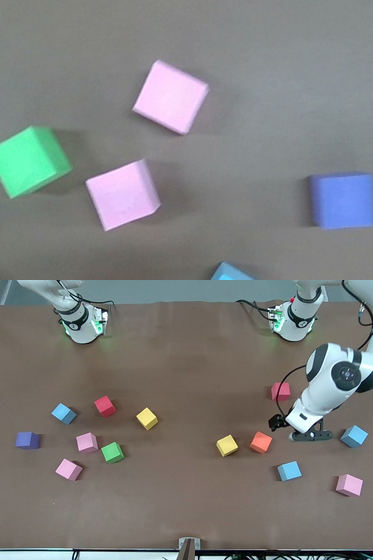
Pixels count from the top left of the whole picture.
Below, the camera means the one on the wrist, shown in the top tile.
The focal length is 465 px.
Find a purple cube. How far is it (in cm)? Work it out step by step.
Position in the image: (342, 200)
Endpoints: (341, 175), (344, 228)
Size in the image = √((344 − 341)² + (228 − 175)²) = 53 px
Real size ≈ 6.0 cm
Distance from the camera = focal length × real size / size in the image = 465 × 6.0 / 53 = 52.6 cm
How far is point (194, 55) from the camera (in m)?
0.573
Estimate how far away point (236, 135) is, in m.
0.582
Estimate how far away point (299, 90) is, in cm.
57.7
